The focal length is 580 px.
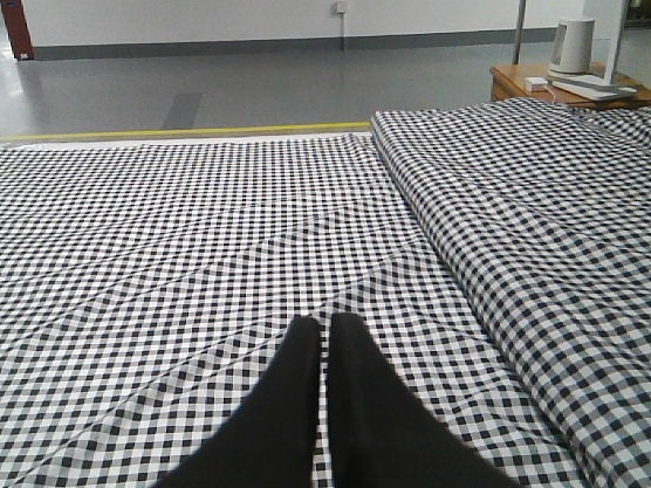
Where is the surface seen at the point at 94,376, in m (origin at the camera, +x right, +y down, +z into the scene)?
(-0.296, 0.169, 0.757)

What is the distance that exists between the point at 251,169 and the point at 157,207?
254 millimetres

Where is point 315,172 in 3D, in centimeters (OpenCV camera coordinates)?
(-2.3, -16.3, 130.7)

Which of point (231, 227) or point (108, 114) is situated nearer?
point (231, 227)

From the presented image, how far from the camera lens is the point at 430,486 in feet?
0.210

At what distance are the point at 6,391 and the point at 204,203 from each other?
1.781ft

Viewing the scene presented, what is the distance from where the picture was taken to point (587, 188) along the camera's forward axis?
100.4 centimetres

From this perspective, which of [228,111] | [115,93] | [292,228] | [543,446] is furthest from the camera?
[115,93]

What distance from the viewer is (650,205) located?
0.933 meters

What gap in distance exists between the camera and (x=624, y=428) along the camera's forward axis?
0.568m

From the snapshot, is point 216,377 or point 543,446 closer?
point 543,446

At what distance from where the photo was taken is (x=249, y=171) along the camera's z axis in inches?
52.19

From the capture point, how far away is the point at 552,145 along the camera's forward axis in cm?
117.1

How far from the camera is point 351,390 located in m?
0.088

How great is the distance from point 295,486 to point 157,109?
3669mm

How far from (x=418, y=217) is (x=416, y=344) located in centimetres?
32.7

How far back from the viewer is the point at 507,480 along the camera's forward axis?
67 millimetres

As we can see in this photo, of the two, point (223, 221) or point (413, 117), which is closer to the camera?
point (223, 221)

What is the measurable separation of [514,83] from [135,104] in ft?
8.160

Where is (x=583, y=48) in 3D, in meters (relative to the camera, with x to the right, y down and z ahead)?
(0.856, -0.649, 1.900)

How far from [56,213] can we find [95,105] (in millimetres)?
2716

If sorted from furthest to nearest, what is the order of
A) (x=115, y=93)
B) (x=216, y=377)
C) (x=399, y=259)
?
(x=115, y=93)
(x=399, y=259)
(x=216, y=377)

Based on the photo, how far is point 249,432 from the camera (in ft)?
0.252
